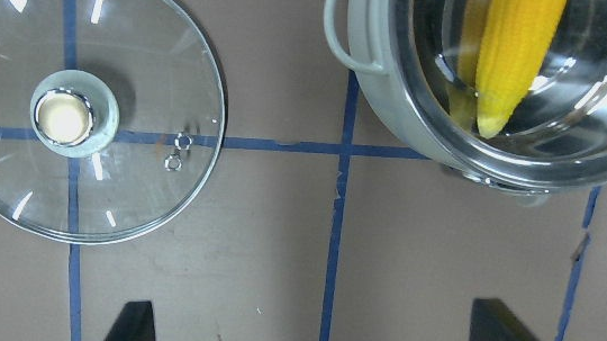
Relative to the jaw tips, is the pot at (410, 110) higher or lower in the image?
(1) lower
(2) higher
2
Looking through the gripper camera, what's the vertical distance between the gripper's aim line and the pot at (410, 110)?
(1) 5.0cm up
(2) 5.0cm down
1
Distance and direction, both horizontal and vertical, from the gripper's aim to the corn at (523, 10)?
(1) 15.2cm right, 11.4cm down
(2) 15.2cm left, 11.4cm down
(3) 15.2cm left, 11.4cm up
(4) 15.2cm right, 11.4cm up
4
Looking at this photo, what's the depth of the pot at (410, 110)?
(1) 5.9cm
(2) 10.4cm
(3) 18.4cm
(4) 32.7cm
4
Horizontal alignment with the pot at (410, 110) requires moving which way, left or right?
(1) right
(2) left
1
